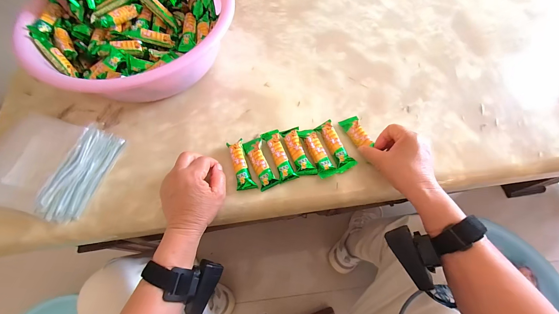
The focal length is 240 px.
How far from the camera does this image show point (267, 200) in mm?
375

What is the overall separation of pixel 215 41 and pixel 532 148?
0.553m

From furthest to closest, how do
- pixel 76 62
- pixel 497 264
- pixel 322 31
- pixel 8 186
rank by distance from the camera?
pixel 322 31 → pixel 76 62 → pixel 8 186 → pixel 497 264

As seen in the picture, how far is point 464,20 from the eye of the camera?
542 mm

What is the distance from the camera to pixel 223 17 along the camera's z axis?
0.399 metres

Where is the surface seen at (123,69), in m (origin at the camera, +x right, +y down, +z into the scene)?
(-0.266, -0.150, 0.416)

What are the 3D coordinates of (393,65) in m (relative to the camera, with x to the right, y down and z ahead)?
(0.228, -0.183, 0.487)

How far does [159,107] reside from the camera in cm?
44.0

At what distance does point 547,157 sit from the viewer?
1.299 feet

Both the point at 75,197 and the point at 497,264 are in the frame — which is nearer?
the point at 497,264

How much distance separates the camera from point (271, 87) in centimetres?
46.9

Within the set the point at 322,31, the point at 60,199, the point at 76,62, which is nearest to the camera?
the point at 60,199

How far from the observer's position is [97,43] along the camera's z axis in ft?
1.314

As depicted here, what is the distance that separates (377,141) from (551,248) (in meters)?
0.973

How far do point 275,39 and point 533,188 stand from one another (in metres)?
1.018

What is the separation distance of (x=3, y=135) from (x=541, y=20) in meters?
1.080

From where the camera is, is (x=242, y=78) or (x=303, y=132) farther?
(x=242, y=78)

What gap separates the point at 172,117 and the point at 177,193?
0.169m

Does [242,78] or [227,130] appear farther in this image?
[242,78]

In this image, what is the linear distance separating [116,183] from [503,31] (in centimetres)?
81.6

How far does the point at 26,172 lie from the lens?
0.393 m

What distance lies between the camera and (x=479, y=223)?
0.270 m

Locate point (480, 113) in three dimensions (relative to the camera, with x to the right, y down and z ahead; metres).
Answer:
(0.361, -0.079, 0.439)
